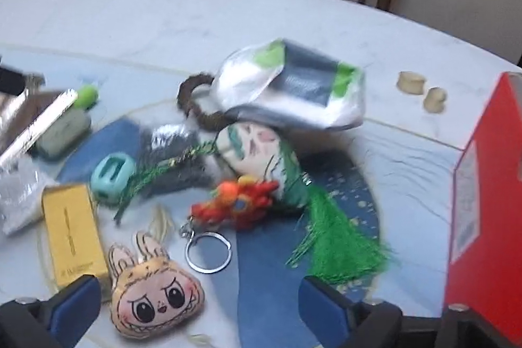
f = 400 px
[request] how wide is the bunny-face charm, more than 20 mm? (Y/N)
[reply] Y
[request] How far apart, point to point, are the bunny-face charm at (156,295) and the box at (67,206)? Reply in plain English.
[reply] As the crow flies, the bunny-face charm at (156,295) to the box at (67,206) is 82 mm.
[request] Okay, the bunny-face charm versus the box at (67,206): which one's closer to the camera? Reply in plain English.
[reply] Of the bunny-face charm and the box at (67,206), the lower depth value goes to the bunny-face charm.
